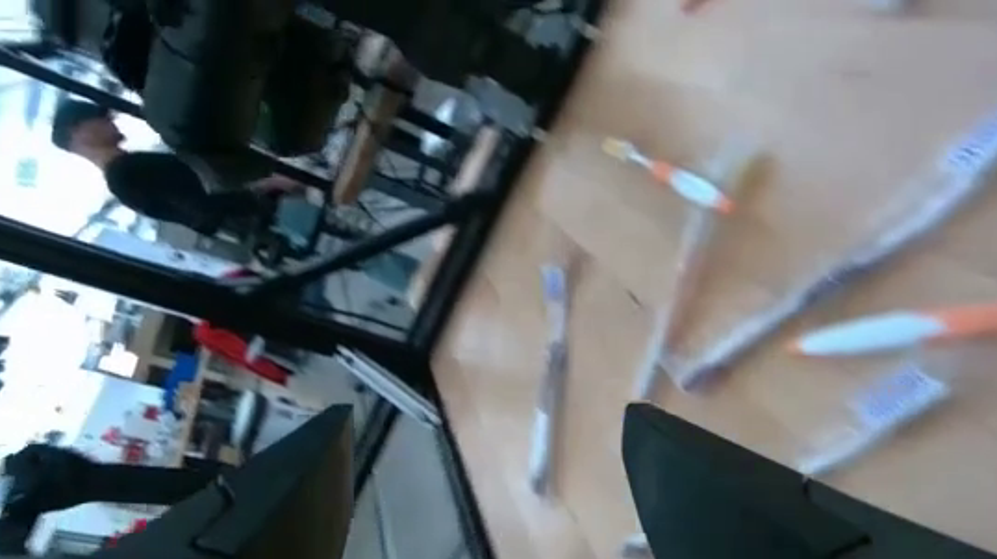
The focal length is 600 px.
Measured from the fingertips, the orange-and-white toothbrush at (897, 330) is 22.1 cm away.
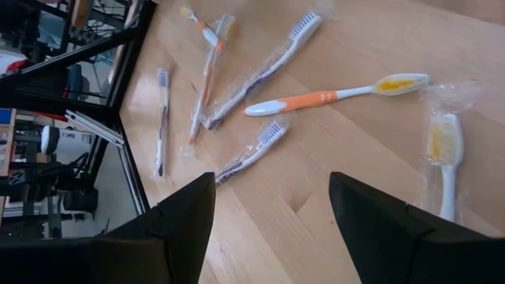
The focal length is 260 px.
Measured from the fingertips, the orange-and-white toothbrush at (398, 84) is 11.9 cm away.
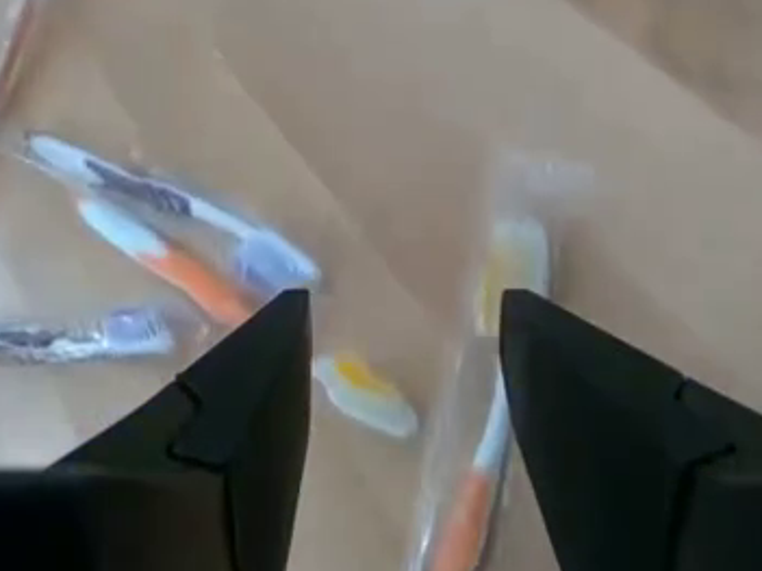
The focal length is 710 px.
Measured from the fingertips, the toothbrush at (131, 237) is 19.1 cm away.
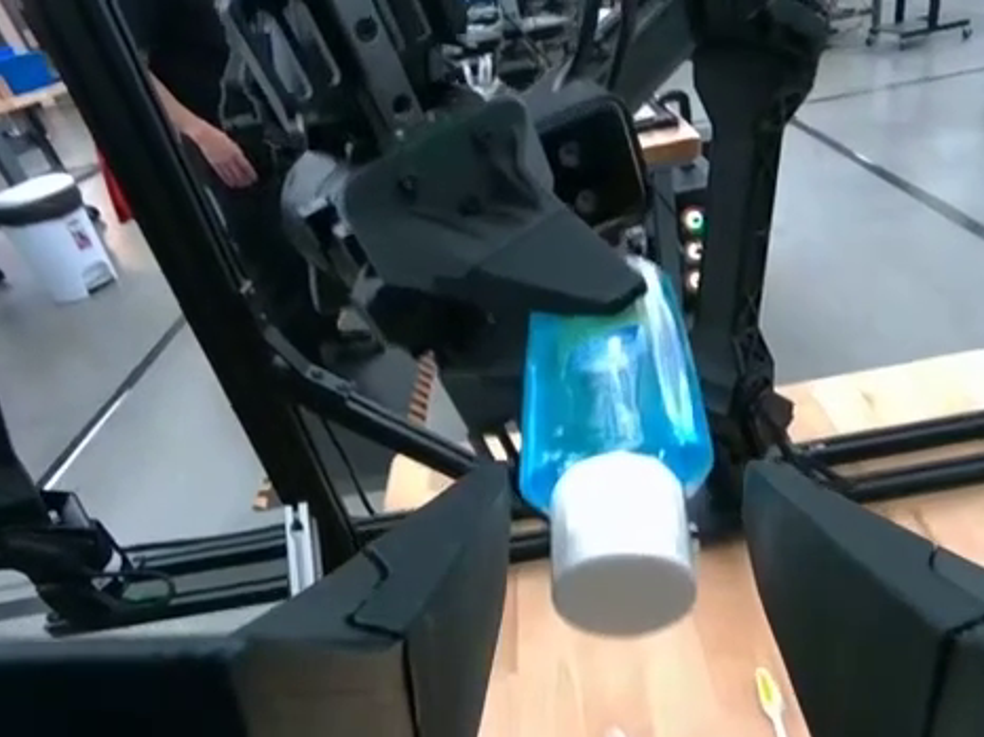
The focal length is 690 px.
Measured from the fingertips, the toothbrush at (769, 693) is 42.9 cm away.
